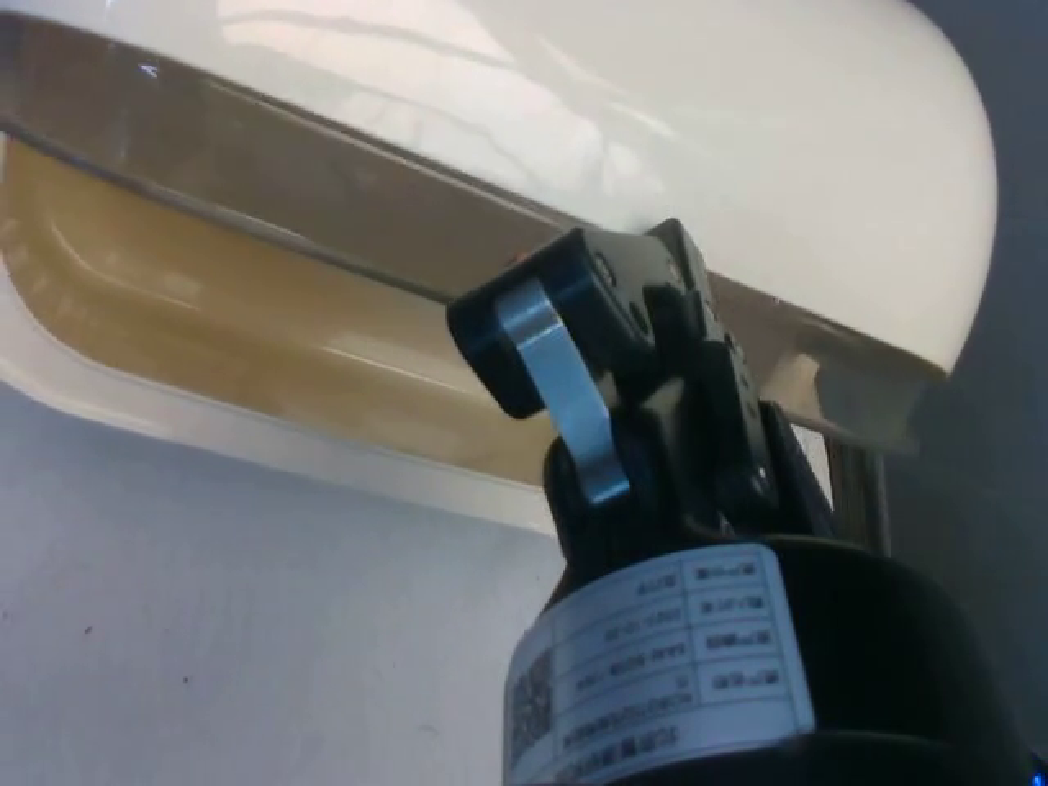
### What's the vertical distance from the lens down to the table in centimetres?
The camera is at 49.9cm.

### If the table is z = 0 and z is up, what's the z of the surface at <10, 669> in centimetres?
It's 0.0cm up.

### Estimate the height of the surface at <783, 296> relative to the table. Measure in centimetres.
It's 27.2cm up.

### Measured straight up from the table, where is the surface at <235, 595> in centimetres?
It's 0.0cm up.

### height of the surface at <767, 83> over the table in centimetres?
Its height is 26.7cm.

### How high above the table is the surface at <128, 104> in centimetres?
It's 26.3cm up.

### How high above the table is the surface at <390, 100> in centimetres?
It's 27.1cm up.

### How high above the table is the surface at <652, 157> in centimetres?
It's 27.1cm up.

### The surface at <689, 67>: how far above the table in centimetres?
It's 26.8cm up.

